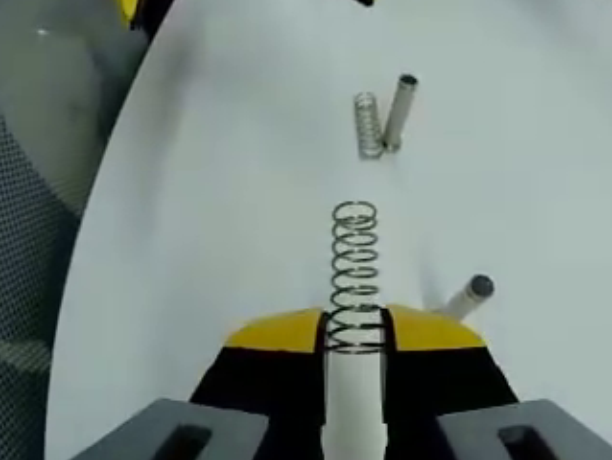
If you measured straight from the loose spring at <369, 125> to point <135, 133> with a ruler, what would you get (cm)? 16.7 centimeters.
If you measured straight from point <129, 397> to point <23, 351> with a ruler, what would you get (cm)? 7.8 centimeters.
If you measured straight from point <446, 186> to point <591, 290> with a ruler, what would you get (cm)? 12.5 centimeters.
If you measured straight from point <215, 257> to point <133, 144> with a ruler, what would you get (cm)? 10.6 centimeters.
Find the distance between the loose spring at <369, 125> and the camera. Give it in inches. 10.8 inches.
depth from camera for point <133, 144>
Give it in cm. 25.9 centimeters.
